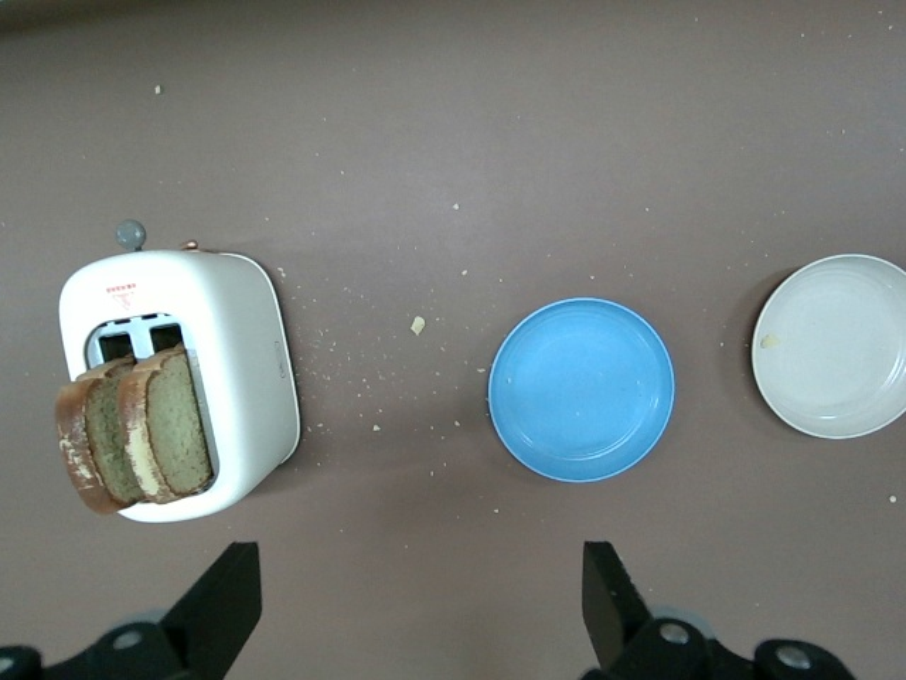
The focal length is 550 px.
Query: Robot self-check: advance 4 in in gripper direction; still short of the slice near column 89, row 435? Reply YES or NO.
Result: YES
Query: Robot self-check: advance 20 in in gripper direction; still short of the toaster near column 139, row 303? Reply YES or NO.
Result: NO
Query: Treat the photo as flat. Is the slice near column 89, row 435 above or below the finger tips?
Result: above
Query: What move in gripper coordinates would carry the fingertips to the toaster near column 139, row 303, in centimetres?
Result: left by 24.0 cm, up by 7.2 cm, forward by 27.0 cm
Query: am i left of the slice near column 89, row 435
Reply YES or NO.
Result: NO
